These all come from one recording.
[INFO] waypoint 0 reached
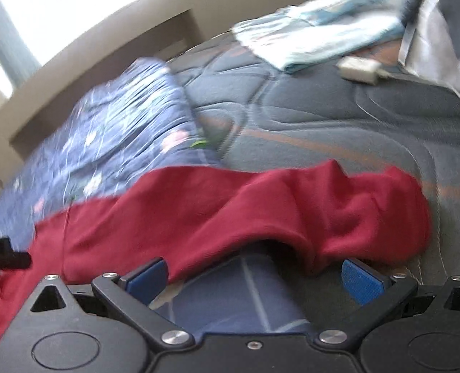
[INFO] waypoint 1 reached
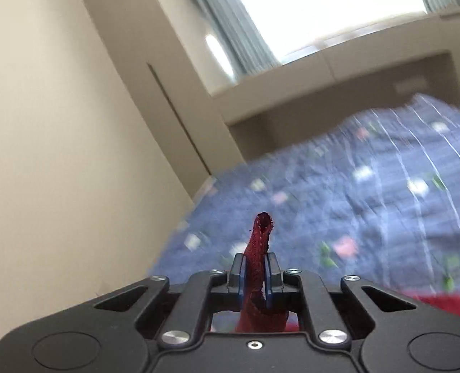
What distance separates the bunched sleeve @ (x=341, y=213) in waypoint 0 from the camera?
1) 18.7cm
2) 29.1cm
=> 1) 18.7cm
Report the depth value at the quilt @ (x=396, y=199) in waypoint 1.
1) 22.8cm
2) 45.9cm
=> 2) 45.9cm
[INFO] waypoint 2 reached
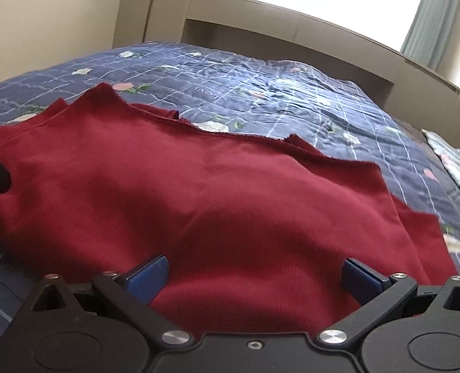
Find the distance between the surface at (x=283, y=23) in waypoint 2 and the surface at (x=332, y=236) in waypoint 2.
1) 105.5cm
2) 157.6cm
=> 2) 157.6cm
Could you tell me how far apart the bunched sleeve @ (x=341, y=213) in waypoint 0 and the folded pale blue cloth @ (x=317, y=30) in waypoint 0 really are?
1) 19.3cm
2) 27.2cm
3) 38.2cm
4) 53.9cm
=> 4) 53.9cm
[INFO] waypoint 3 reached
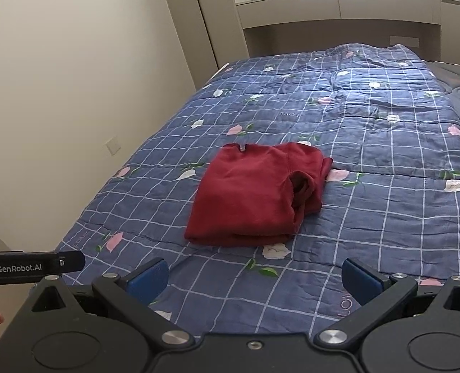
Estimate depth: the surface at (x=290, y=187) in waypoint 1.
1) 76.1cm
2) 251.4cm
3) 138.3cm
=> 1) 76.1cm
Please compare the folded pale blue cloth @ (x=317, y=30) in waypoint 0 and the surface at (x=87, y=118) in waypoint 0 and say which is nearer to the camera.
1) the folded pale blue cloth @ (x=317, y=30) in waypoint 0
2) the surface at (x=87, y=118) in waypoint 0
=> 1) the folded pale blue cloth @ (x=317, y=30) in waypoint 0
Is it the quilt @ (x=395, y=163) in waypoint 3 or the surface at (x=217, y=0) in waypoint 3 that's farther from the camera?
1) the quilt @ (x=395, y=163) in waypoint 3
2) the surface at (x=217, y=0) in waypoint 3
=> 2) the surface at (x=217, y=0) in waypoint 3
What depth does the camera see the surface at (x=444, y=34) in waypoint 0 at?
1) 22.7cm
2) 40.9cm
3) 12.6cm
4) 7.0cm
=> 1) 22.7cm
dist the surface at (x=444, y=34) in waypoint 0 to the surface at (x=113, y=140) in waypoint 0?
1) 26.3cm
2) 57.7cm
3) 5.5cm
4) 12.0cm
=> 2) 57.7cm
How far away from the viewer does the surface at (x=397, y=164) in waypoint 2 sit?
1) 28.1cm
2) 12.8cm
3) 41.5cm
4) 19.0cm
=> 3) 41.5cm
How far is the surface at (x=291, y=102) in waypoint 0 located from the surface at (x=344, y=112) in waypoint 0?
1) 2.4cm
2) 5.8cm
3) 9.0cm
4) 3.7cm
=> 3) 9.0cm
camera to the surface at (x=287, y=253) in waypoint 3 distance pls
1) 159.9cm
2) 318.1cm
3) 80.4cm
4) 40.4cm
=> 4) 40.4cm
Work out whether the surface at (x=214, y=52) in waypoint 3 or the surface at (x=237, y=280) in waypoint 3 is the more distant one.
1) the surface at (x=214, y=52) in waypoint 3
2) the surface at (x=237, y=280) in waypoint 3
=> 1) the surface at (x=214, y=52) in waypoint 3
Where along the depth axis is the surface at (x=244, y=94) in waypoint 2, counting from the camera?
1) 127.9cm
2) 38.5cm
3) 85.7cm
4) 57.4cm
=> 4) 57.4cm
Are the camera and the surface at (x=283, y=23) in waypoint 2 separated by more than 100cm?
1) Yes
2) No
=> 1) Yes
